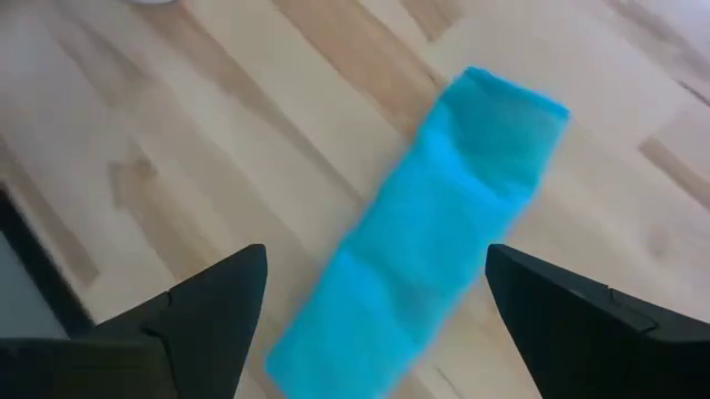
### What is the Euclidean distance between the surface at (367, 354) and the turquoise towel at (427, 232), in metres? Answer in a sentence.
A straight line from the surface at (367, 354) to the turquoise towel at (427, 232) would be 0.08 metres long.

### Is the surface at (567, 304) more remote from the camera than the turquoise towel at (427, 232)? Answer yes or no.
no

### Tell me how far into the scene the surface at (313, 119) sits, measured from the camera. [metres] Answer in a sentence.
Seen from the camera, the surface at (313, 119) lies at a depth of 0.25 metres.

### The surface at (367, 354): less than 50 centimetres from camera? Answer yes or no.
yes

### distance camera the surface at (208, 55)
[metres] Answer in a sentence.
The surface at (208, 55) sits 0.27 metres from the camera.

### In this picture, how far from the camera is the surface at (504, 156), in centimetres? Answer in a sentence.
The estimated depth of the surface at (504, 156) from the camera is 20 centimetres.

